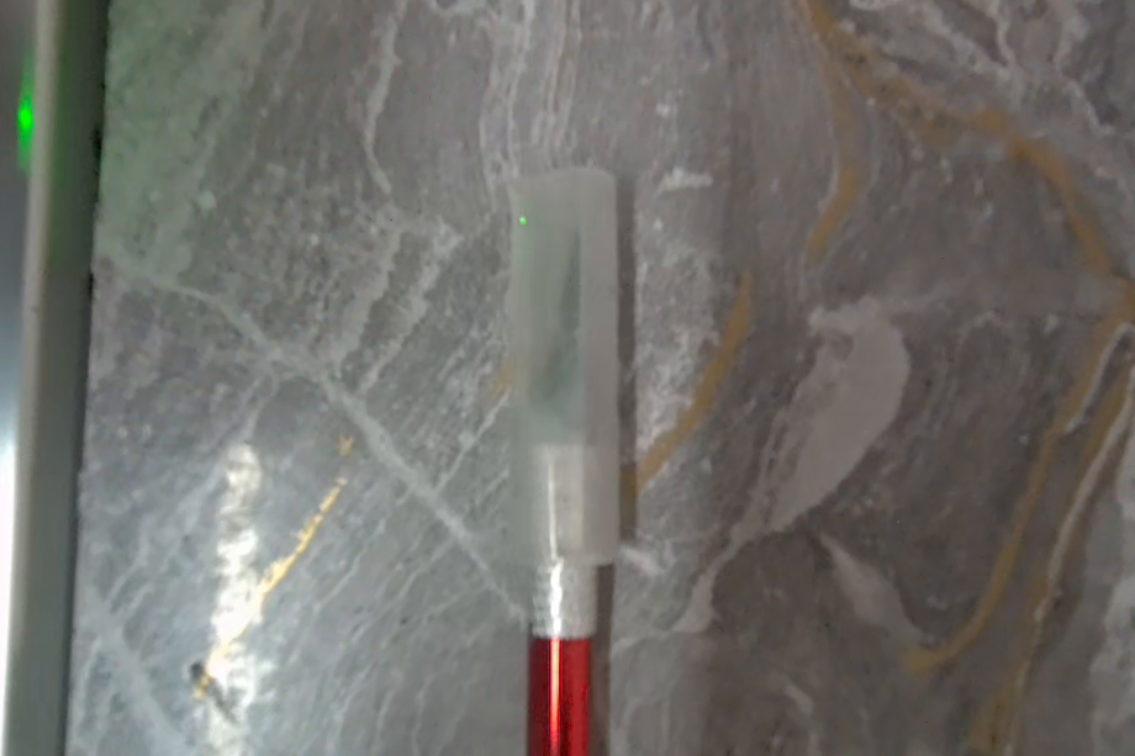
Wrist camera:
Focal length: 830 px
the translucent protective cap near column 566, row 205 breadth:
1.3 cm
